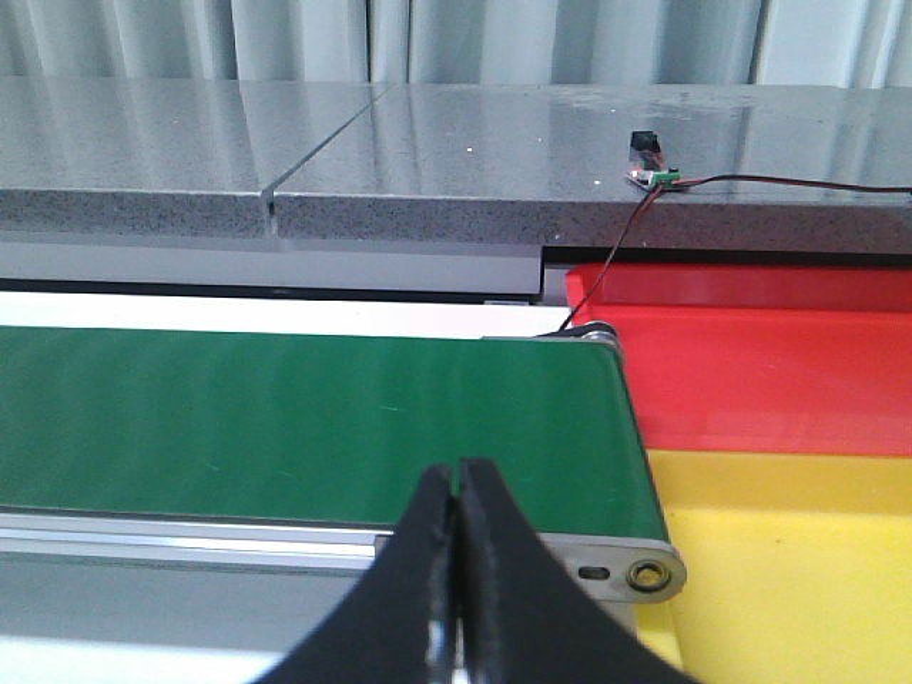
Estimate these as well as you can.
Fingertips to the yellow tray located at (793,542): how far? 11.6 inches.
